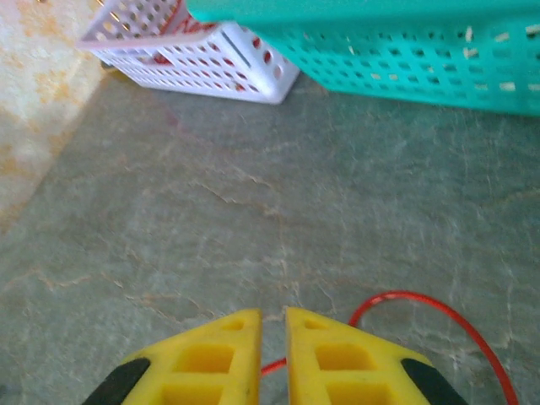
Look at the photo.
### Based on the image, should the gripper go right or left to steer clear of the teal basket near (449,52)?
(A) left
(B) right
A

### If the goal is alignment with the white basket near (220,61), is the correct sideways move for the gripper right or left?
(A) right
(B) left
B

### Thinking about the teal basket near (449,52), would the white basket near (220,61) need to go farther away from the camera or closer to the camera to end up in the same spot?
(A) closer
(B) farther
A

